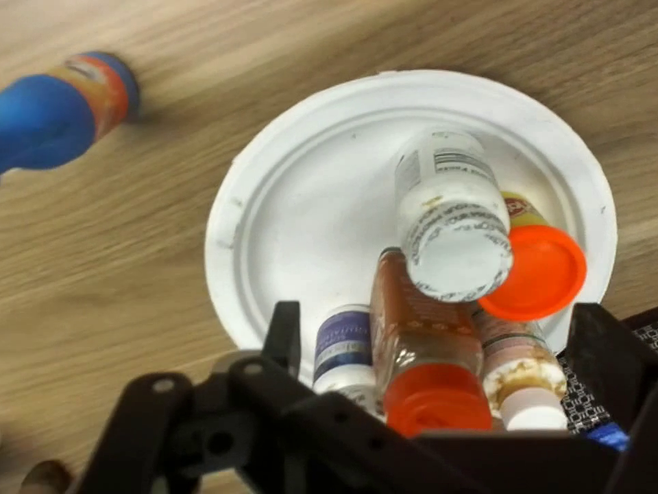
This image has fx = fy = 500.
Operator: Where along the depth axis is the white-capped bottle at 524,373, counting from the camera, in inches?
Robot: approximately 9.0 in
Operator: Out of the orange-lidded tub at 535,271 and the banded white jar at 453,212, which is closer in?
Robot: the banded white jar
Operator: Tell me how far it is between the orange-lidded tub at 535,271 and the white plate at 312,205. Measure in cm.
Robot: approximately 11.7 cm
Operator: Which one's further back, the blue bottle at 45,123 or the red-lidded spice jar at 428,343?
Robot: the red-lidded spice jar
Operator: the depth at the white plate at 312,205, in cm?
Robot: approximately 27.1 cm
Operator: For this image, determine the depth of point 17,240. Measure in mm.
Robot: approximately 290 mm
